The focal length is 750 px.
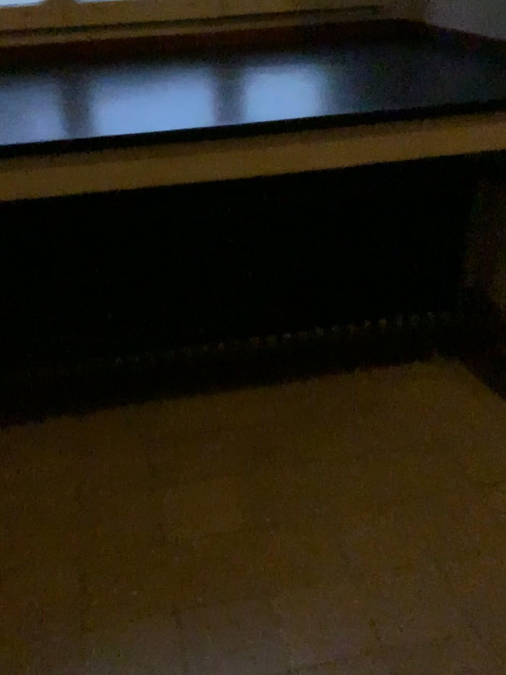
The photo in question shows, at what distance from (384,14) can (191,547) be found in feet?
6.31

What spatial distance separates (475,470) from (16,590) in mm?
1190

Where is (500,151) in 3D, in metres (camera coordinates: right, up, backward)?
(0.66, 0.50, -2.01)

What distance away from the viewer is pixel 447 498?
6.31 ft

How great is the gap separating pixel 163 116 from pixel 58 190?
46 centimetres

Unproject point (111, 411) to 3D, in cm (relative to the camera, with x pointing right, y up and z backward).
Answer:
(-43, -22, -230)

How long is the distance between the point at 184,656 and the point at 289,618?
0.77 ft

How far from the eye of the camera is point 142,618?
1635 millimetres

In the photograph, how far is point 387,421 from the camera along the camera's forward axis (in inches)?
87.0

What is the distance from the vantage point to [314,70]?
2.67 metres

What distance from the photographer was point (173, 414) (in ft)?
7.46

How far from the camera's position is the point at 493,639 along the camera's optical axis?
61.7 inches

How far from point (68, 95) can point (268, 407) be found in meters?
1.15

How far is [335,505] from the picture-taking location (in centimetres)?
191

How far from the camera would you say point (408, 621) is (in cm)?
161

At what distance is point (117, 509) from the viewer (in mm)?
1928

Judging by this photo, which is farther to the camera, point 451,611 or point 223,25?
point 223,25

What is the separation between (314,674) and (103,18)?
205 centimetres

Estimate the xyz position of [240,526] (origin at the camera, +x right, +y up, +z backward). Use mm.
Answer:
(-31, -467, -1865)
